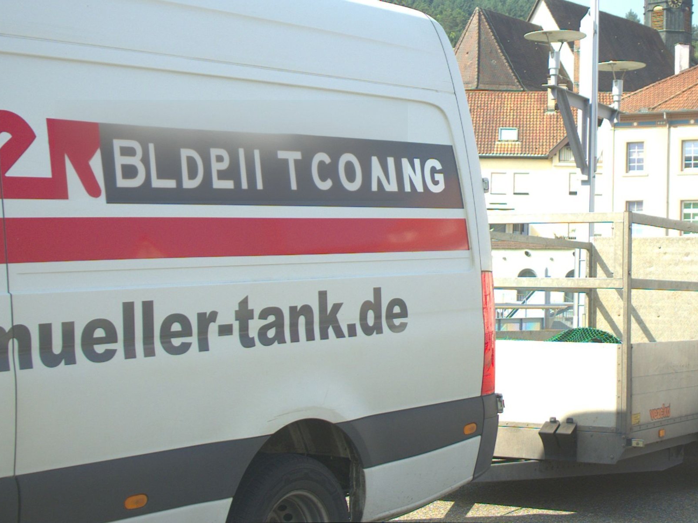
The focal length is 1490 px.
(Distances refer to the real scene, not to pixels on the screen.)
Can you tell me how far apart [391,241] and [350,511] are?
44.4 inches

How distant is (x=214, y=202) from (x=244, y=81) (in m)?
0.51

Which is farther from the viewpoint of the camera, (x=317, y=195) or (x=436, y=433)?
(x=436, y=433)

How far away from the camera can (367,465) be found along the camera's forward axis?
6.23m

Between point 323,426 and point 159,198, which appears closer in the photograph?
point 159,198

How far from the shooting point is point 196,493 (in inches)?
209

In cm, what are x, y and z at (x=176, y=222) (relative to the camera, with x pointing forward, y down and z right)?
(528, -14, -61)

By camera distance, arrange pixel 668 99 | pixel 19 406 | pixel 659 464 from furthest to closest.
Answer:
pixel 668 99 → pixel 659 464 → pixel 19 406

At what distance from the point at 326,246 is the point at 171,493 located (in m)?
1.26

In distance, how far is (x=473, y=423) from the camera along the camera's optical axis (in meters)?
6.65

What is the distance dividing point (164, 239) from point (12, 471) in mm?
993

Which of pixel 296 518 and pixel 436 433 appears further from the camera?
pixel 436 433

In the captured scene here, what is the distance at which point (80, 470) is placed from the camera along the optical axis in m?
4.87

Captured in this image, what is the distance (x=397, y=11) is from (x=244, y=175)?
152cm

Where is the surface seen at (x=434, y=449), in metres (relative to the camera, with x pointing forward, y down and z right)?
(6.39, 0.80, 0.37)

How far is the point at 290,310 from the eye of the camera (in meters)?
5.70

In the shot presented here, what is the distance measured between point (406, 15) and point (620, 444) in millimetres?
3117

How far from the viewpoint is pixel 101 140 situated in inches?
199

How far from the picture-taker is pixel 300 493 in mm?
5787

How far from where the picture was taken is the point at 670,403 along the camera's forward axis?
8.87 metres

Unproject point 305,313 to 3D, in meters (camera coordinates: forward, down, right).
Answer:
(5.81, 0.20, -0.17)

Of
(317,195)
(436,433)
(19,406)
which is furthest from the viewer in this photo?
(436,433)

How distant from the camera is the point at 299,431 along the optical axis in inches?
225
